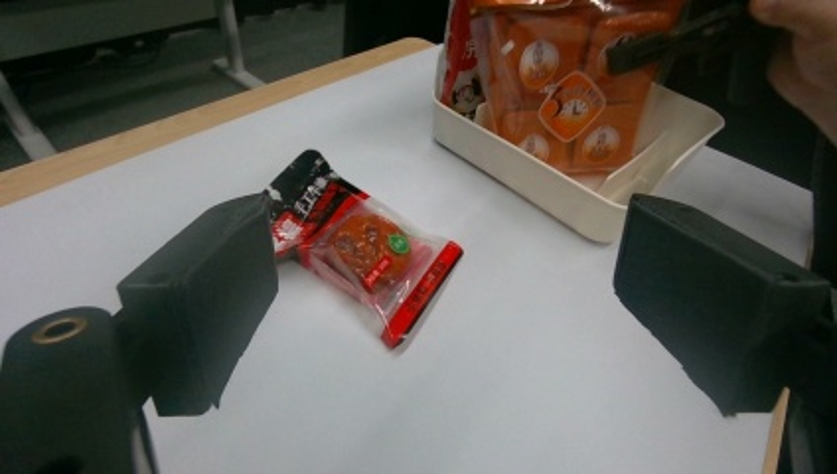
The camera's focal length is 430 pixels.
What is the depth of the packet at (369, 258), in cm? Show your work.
True span: about 14.6 cm
Endpoints: (267, 188), (429, 300)
Span in the image = sqrt((429 - 267)^2 + (300 - 188)^2) = 197 px
Distance = focal length * true span / span in the image = 430 * 14.6 / 197 = 31.9 cm
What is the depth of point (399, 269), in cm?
30.5
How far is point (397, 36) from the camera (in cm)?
152.2
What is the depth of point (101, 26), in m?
1.43
